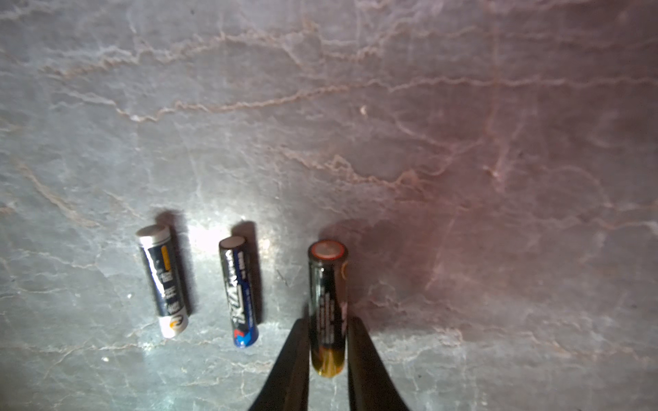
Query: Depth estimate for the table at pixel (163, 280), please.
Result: Approx. 3.3 inches.
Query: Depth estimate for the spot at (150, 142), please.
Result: Approx. 3.0 inches.
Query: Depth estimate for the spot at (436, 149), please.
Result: Approx. 2.9 inches.
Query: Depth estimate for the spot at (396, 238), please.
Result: Approx. 3.3 inches.
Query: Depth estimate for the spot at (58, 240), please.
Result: Approx. 3.6 inches.
